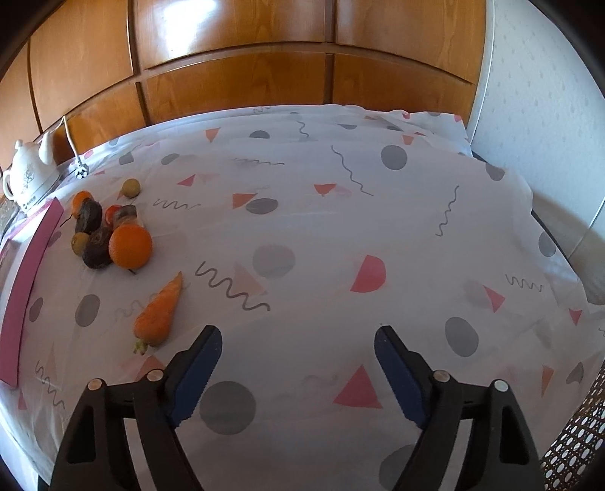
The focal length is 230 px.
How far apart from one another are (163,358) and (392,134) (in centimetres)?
40.4

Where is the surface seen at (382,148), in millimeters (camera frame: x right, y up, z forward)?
(99, 133, 233)

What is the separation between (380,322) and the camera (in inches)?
5.38

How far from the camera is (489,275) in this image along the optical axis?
16.0 cm

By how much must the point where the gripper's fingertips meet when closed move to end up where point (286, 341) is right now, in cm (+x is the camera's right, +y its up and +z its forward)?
(-0.8, -0.9, 0.0)

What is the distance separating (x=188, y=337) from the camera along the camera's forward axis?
12.8 cm

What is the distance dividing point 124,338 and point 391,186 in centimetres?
28.5

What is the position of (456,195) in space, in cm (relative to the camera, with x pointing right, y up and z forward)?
(18.4, 7.9, 21.5)

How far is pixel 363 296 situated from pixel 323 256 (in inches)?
1.69

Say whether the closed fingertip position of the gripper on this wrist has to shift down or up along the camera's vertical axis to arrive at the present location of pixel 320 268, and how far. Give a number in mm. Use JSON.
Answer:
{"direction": "up", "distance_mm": 33}

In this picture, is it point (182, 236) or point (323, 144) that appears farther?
point (323, 144)

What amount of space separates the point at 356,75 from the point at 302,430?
0.540 m

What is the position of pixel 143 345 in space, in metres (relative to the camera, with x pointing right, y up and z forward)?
(-0.100, -0.053, 0.121)

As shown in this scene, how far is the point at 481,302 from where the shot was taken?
0.143m

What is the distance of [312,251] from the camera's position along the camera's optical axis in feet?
0.575

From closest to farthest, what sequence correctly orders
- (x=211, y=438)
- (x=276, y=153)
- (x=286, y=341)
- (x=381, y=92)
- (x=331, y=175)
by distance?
(x=211, y=438) < (x=286, y=341) < (x=331, y=175) < (x=276, y=153) < (x=381, y=92)

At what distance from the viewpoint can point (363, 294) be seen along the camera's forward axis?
15.0 cm

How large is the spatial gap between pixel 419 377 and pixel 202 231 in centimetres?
19.0

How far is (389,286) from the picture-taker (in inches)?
6.07

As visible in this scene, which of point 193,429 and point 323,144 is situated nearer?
point 193,429

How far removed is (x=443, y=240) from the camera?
0.185 meters

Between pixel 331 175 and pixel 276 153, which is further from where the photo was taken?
pixel 276 153

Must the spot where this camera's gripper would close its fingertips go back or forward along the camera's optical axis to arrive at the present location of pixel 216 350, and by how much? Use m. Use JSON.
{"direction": "back", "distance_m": 0.027}

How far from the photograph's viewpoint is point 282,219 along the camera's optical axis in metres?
0.200

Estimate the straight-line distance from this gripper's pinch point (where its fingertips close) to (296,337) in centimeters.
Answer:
0.7

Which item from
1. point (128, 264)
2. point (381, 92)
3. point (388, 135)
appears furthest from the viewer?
point (381, 92)

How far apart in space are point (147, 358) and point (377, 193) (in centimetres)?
25.1
